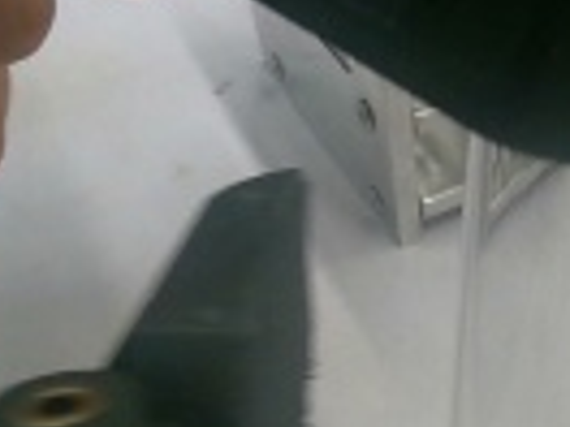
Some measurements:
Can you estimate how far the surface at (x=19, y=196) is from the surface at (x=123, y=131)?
1.5in
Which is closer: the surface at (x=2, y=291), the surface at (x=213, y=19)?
The surface at (x=2, y=291)
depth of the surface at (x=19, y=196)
11.7in
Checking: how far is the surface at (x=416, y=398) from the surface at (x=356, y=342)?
0.9in
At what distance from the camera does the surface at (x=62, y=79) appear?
13.3in
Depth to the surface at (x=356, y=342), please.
9.2in
